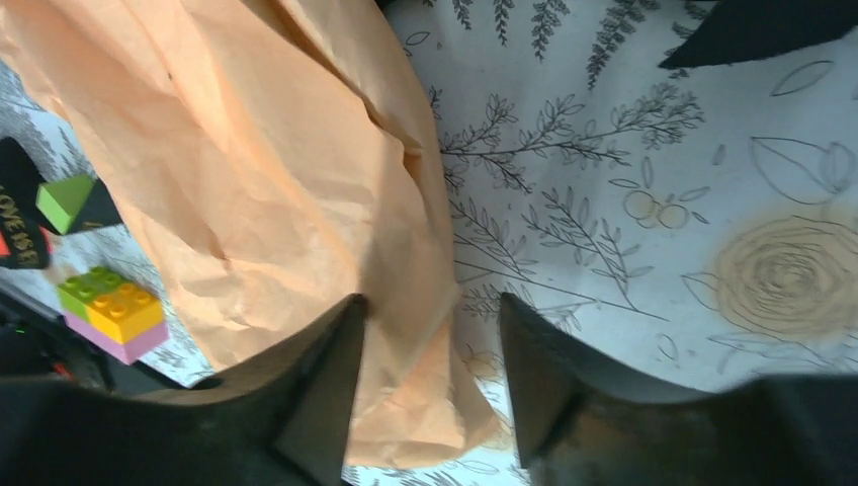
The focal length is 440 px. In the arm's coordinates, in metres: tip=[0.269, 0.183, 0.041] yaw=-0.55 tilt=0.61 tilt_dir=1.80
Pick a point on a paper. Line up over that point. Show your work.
Paper: pixel (245, 110)
Spot straight below the gripper: (430, 301)
Error right in the image ≈ -0.053 m
Error up in the image ≈ 0.061 m
Image right, in the arm's axes = (cos(yaw), sin(yaw)) = (cos(-0.55), sin(-0.55)) = (0.853, -0.523)
Image up, in the arm's axes = (-sin(yaw), cos(yaw)) = (0.523, 0.853)
Move = error right × image right + error up × image up = -0.053 × (0.853, -0.523) + 0.061 × (0.523, 0.853) = (-0.013, 0.080) m
New position = tip + move = (0.269, 0.183) + (-0.013, 0.080) = (0.256, 0.263) m
Length of the move = √((-0.013)² + 0.080²) = 0.081 m
Lined up already (within 0.02 m)? 0.081 ≥ 0.02, so no
